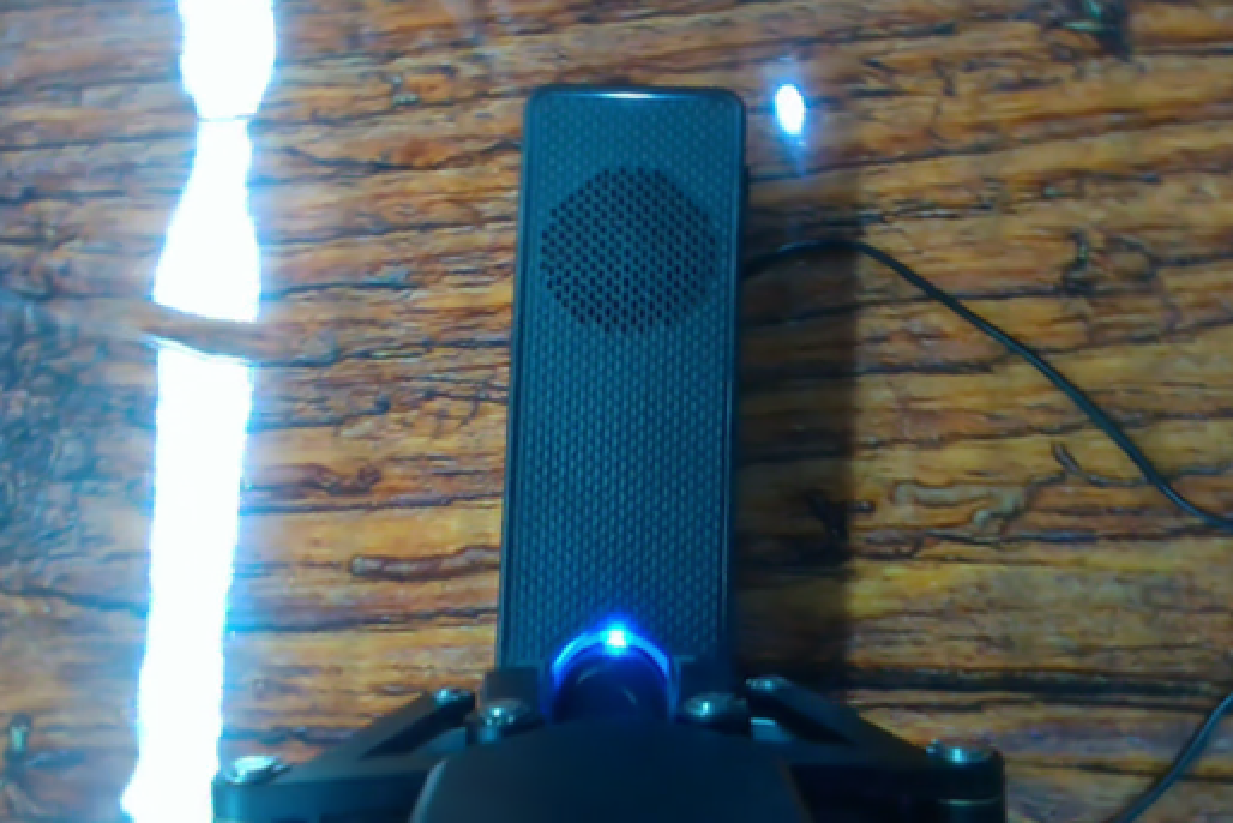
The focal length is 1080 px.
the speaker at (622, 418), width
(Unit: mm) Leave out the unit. 56
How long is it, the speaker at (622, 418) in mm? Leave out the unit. 136
